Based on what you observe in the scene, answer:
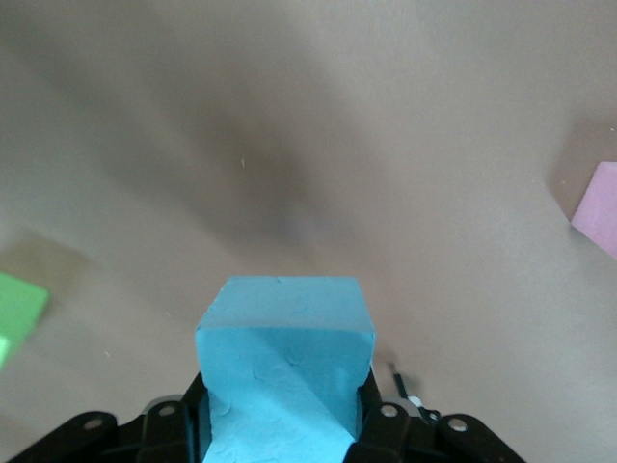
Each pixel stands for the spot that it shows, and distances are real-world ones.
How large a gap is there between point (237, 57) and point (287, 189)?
0.104m

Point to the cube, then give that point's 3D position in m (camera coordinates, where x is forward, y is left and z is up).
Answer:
[285, 372], at (0.121, 0.008, -0.045)

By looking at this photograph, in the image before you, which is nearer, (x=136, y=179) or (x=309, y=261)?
(x=136, y=179)

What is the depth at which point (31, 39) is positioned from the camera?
24.0 centimetres

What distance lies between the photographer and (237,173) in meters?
0.296

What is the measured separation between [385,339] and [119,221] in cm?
28.9

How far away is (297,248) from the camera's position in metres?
0.338

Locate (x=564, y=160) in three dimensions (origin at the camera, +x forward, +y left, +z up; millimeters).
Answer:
(299, -204, 60)

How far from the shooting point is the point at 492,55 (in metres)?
0.254

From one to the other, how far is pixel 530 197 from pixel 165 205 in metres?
0.309

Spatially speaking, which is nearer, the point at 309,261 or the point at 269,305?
the point at 269,305

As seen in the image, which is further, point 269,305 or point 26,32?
point 26,32

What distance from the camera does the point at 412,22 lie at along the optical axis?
0.794 feet

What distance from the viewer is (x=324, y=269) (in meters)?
0.352

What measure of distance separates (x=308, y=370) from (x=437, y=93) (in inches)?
8.88

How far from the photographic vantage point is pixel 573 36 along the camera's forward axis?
24.9cm

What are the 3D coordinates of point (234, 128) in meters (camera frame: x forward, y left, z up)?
(0.277, 0.057, 0.079)

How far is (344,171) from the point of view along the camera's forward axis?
29.8 centimetres
